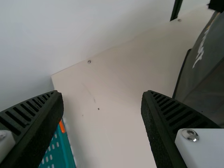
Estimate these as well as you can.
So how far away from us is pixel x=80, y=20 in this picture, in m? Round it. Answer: 0.43 m.
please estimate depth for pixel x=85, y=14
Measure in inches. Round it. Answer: Pixel x=85, y=14 sits about 17 in away.
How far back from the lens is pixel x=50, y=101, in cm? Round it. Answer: 10 cm or so.
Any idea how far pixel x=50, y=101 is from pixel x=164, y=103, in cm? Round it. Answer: Best guess: 8 cm.
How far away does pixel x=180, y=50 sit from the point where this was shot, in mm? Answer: Pixel x=180, y=50 sits about 531 mm away.
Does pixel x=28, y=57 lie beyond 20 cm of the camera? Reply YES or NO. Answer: YES
